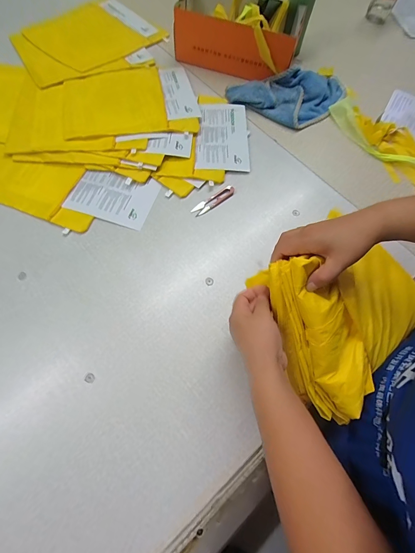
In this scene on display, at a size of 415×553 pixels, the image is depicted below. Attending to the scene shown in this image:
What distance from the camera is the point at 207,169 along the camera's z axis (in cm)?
59.2

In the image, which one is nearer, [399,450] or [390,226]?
[399,450]

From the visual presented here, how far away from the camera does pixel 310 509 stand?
0.793 ft

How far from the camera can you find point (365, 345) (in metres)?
0.383

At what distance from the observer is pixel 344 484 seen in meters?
0.257

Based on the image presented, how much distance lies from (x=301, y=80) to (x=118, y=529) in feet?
3.156

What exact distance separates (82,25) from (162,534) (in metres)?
1.131

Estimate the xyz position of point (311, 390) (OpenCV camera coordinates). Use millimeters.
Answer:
(138, 151, 365)

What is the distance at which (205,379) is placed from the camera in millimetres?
433

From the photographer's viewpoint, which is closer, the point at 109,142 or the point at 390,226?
the point at 390,226

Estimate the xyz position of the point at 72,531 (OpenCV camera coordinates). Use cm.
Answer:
(-17.1, 32.4, 35.0)

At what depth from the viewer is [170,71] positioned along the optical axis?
71.1 cm

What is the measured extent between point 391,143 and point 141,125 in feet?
1.948

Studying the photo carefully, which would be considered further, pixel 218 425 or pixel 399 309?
pixel 399 309

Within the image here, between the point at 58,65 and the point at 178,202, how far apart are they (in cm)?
50.7

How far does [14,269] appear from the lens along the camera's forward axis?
0.488m

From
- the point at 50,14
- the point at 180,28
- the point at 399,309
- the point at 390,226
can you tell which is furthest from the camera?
the point at 50,14

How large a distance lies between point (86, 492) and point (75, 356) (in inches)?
7.18

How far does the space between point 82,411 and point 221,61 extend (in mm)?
852

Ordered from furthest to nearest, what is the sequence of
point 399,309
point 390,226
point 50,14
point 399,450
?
point 50,14 → point 399,309 → point 390,226 → point 399,450

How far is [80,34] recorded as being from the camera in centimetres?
74.8

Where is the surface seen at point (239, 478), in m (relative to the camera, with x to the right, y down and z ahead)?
(0.044, 0.281, 0.383)

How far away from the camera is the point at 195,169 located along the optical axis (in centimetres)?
58.8
